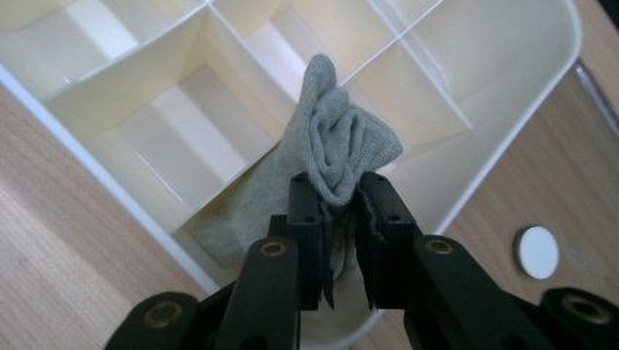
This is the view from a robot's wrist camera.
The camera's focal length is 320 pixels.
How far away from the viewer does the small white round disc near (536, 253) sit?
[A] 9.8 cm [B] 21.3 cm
B
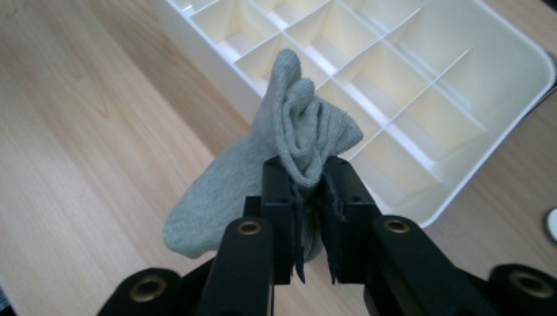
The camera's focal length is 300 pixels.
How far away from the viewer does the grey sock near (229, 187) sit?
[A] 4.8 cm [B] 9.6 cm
B
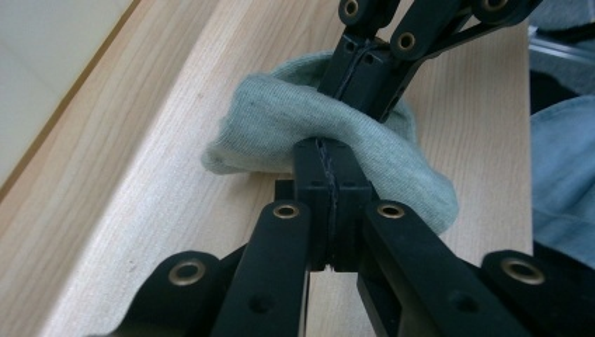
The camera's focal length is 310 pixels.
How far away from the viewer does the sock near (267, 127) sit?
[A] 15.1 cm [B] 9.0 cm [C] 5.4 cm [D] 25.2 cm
B
